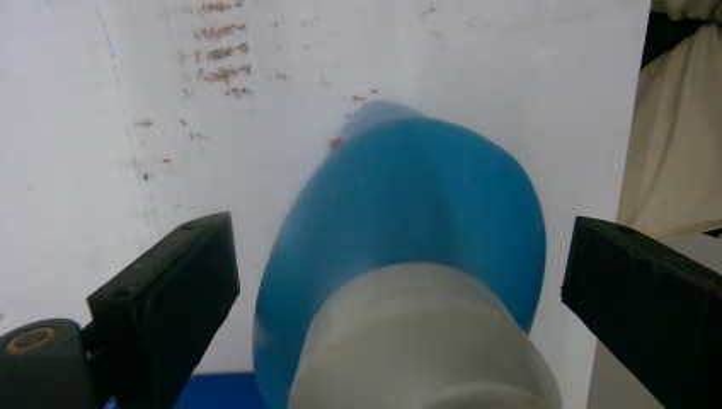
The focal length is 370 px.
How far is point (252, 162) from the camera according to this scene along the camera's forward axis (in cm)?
22.7

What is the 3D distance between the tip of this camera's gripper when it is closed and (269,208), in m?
0.14

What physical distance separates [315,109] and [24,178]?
0.590ft

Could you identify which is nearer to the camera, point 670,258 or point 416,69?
point 670,258

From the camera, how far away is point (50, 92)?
8.30 inches

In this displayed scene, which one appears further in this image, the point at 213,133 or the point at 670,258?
the point at 213,133

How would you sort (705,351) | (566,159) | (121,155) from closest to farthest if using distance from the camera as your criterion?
(705,351)
(121,155)
(566,159)

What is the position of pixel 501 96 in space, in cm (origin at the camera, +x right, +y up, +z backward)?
(8.8, 6.8, -23.1)

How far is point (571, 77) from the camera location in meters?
0.23

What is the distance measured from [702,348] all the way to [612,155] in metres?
0.22

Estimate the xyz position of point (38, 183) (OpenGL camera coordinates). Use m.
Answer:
(-0.196, 0.013, -0.222)

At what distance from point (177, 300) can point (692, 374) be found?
93mm

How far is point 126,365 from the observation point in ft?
0.20

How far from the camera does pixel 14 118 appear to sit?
0.698ft

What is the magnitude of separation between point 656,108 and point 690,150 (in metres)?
0.05

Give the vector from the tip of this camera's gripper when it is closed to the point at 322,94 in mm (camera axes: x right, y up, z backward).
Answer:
(-33, 74, -109)

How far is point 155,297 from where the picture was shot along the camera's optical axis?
0.06 meters

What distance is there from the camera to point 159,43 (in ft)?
0.69

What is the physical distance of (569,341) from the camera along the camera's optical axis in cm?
26.9

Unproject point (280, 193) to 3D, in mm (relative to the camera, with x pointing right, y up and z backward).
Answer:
(-51, 7, -232)

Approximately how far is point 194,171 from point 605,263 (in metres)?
0.21

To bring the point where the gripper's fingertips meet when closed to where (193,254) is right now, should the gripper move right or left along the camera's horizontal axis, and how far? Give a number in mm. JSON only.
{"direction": "left", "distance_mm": 45}

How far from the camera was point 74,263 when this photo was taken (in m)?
0.23

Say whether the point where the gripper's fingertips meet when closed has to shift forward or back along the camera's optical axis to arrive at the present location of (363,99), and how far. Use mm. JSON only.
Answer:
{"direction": "forward", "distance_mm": 112}

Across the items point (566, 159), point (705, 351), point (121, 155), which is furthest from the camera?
point (566, 159)

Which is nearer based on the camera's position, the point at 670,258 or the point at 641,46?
the point at 670,258

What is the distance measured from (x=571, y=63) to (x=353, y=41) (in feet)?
0.45
